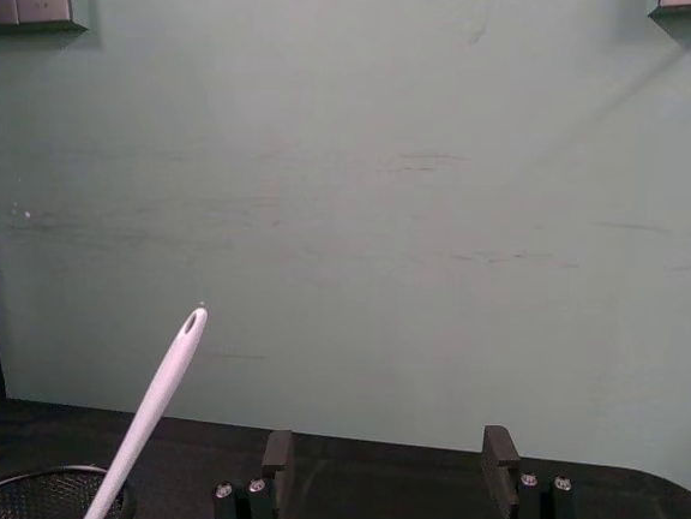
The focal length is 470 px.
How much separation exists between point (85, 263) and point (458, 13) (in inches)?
28.84

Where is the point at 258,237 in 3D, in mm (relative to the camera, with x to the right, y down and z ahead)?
(-140, -36, 771)

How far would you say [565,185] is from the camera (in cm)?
67.4

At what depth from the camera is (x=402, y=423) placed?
783 millimetres

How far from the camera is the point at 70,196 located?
822mm

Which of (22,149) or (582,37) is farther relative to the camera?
(22,149)

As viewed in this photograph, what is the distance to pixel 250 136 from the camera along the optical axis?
745 millimetres

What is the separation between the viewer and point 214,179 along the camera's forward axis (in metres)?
0.768

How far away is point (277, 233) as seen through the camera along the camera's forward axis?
2.506 feet

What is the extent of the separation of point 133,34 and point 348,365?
62.9 centimetres

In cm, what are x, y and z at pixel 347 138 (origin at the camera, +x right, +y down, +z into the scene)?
(0.3, -18.2, 71.8)

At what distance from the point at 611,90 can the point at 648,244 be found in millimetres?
224

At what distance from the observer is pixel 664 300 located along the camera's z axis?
677mm

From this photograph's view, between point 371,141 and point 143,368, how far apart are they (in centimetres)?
56.8

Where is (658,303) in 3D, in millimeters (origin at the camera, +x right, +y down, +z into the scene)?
(460, 64, 678)

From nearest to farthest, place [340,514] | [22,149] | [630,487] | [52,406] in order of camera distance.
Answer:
[340,514]
[630,487]
[52,406]
[22,149]

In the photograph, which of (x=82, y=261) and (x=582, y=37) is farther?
(x=82, y=261)

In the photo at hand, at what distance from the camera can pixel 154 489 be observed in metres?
0.385

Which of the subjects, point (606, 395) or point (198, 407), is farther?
point (198, 407)

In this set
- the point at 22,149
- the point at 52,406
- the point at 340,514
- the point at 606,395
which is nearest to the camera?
the point at 340,514

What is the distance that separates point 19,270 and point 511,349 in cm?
87.5

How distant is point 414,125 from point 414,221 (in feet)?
0.465

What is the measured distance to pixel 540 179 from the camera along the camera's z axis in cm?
67.8
